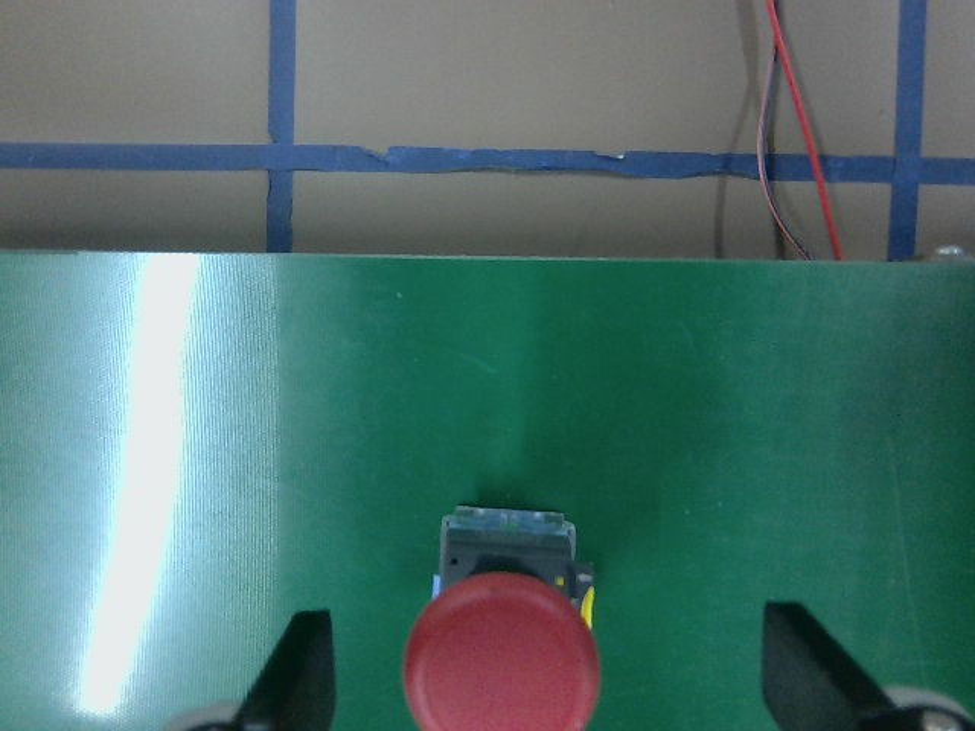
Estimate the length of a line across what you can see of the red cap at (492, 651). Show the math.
Real size ≈ 4.2 cm
Edge pixels: (407, 651), (596, 651)
Size in pixels = 596 - 407 = 189 px
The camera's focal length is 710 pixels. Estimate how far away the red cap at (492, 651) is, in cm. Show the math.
Depth = focal length × real size / size in pixels = 710 × 4.2 / 189 = 15.8 cm
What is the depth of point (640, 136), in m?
0.27
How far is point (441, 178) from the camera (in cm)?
27.0
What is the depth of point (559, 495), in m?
0.21
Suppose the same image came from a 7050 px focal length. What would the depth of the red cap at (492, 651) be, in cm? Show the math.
Depth = focal length × real size / size in pixels = 7050 × 4.2 / 189 = 156.7 cm
